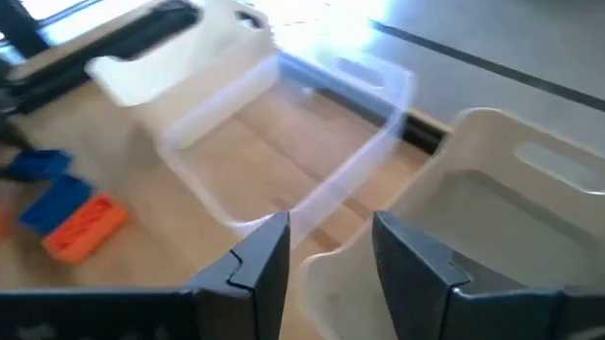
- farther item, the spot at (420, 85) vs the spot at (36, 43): The spot at (420, 85)
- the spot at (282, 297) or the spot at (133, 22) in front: The spot at (282, 297)
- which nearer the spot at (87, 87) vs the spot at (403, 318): The spot at (403, 318)
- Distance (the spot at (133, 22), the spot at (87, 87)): 15.1 cm
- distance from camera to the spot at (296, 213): 23.9 cm
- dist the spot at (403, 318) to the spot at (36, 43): 96.9 cm
